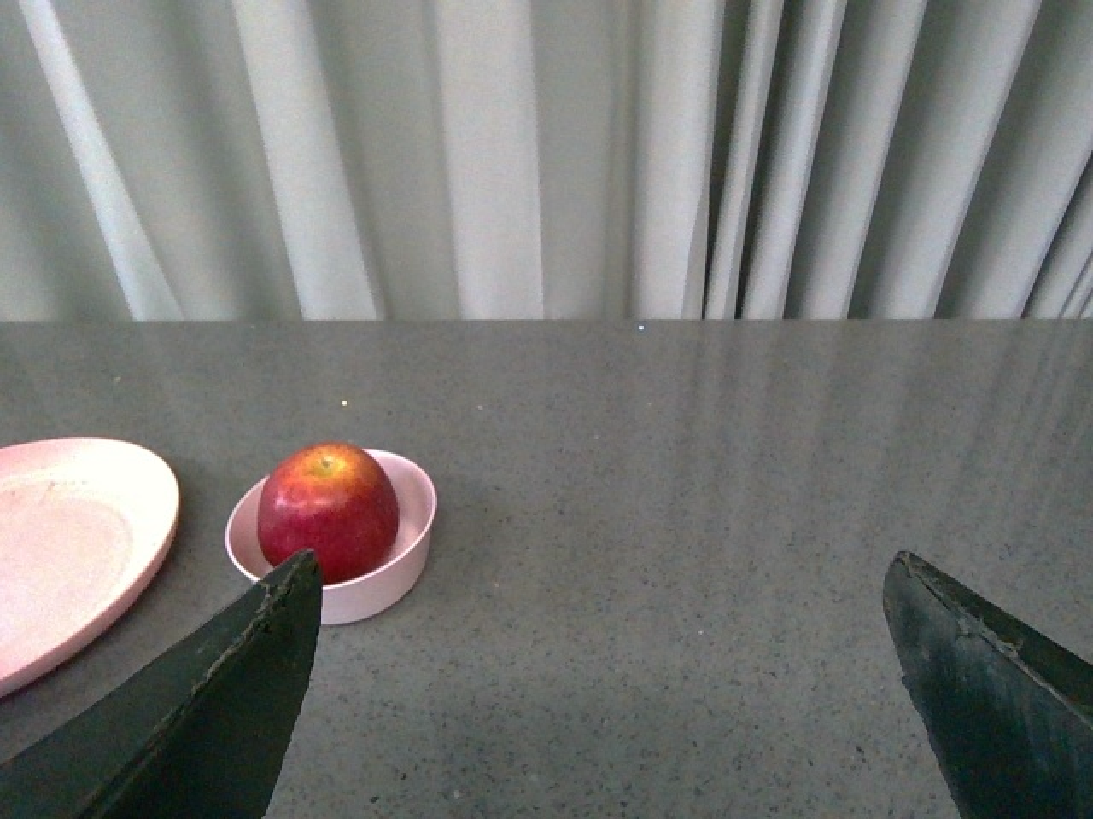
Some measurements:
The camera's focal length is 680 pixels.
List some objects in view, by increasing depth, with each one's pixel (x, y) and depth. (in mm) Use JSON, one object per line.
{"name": "red apple", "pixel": [333, 500], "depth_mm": 365}
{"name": "pink bowl", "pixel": [366, 596], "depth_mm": 372}
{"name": "pink plate", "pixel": [86, 524], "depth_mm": 444}
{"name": "white curtain", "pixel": [161, 159], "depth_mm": 635}

